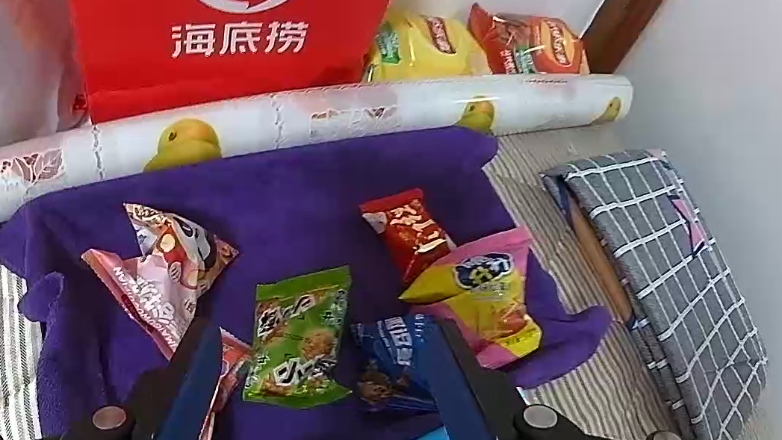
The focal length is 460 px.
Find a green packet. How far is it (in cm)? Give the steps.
Position in the image: (300, 314)
Opposite edges: (253, 336), (339, 336)
Span in the image = 339 - 253 = 86 px
Actual span ≈ 4.7 cm
Distance = focal length * actual span / span in the image = 460 * 4.7 / 86 = 25.1 cm
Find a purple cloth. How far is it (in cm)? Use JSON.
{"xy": [287, 209], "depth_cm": 32.7}
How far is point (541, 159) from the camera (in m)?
0.446
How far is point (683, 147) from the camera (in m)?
0.523
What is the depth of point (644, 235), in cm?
37.5
